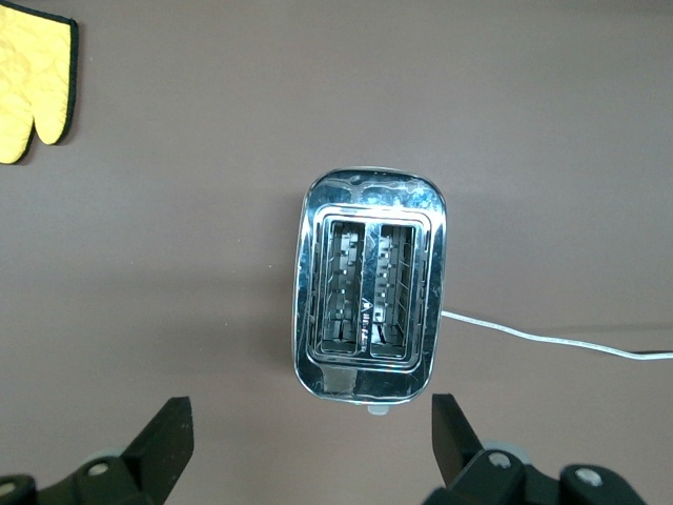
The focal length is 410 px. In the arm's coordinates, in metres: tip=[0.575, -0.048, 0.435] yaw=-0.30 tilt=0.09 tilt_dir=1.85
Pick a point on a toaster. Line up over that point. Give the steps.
Toaster: pixel (370, 284)
Where the gripper would land: (341, 289)
Offset right in the image ≈ 0.033 m
Offset up in the image ≈ 0.018 m
Image right, in the arm's axes = (cos(yaw), sin(yaw)) = (cos(-0.30), sin(-0.30)) = (0.955, -0.296)
Image up, in the arm's axes = (-sin(yaw), cos(yaw)) = (0.296, 0.955)
Move = offset right × image right + offset up × image up = 0.033 × (0.955, -0.296) + 0.018 × (0.296, 0.955) = (0.037, 0.007) m
Target = tip + move = (0.575, -0.048) + (0.037, 0.007) = (0.612, -0.041) m
Length of the move = √(0.037² + 0.007²) = 0.038 m
Lined up to begin with (within 0.02 m)? 0.038 ≥ 0.02, so no
